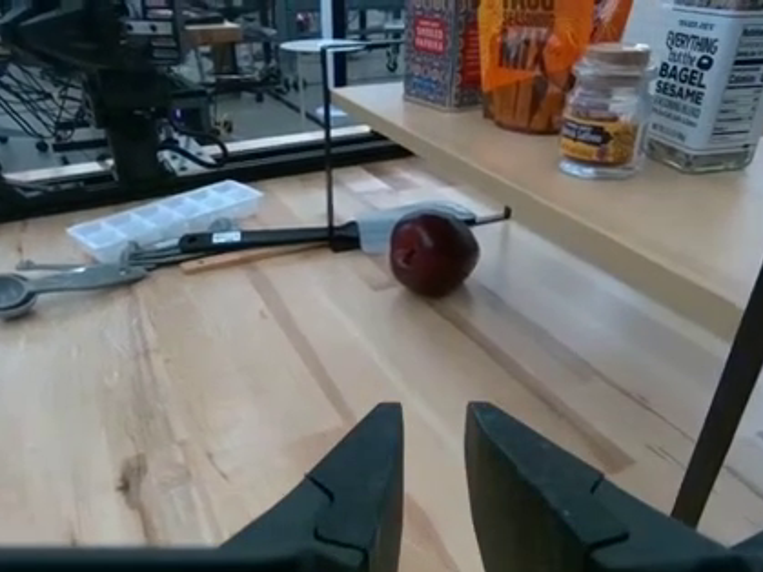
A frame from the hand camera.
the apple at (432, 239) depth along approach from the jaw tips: 354 millimeters
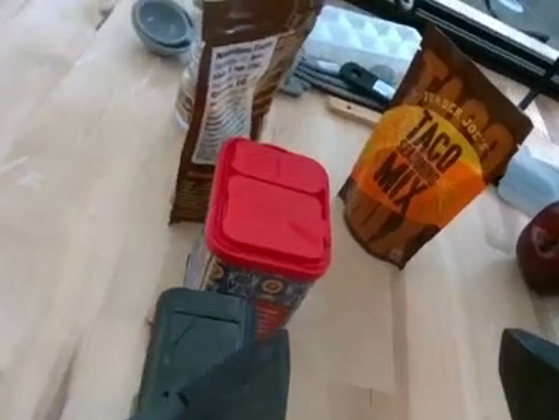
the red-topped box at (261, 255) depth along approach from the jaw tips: 73 millimeters
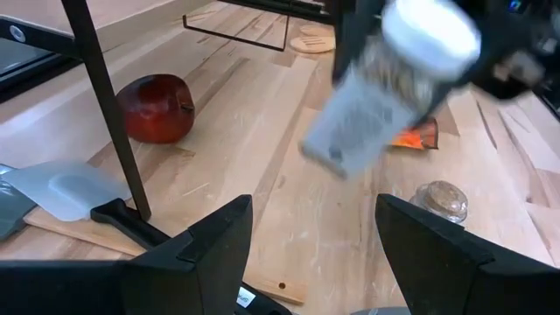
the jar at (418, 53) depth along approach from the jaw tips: 34 millimeters
